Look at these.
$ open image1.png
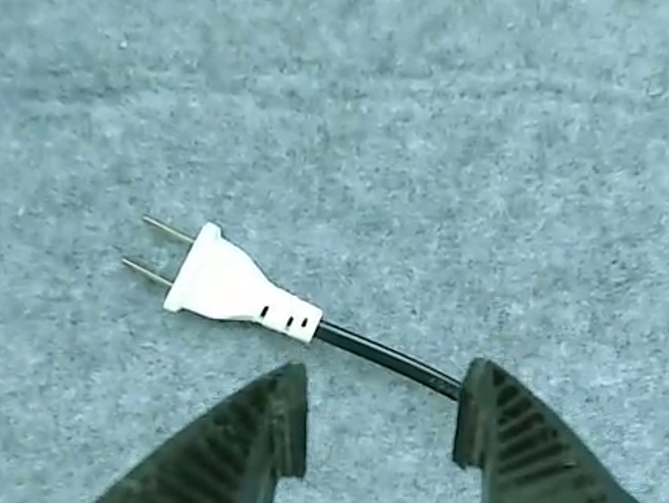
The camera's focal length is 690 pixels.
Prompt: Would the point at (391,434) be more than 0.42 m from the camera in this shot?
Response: no

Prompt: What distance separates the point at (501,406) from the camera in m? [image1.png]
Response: 0.114

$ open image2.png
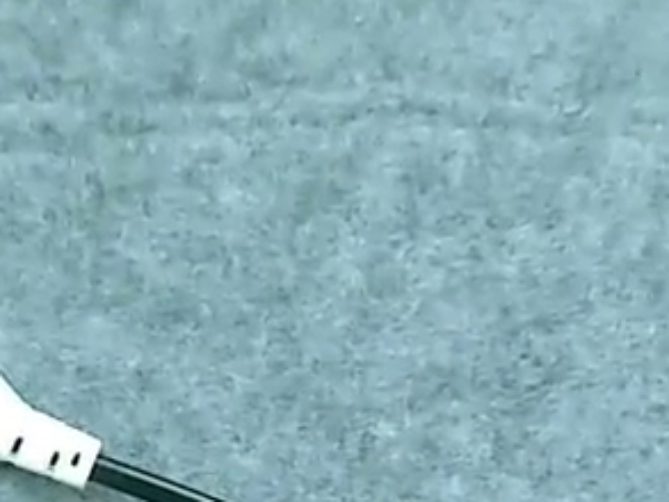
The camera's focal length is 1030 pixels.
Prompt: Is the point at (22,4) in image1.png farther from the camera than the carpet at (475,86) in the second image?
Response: no

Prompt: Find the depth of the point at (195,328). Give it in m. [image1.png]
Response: 0.193

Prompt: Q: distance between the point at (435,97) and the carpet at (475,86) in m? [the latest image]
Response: 0.008

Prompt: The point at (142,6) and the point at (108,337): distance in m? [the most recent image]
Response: 0.061

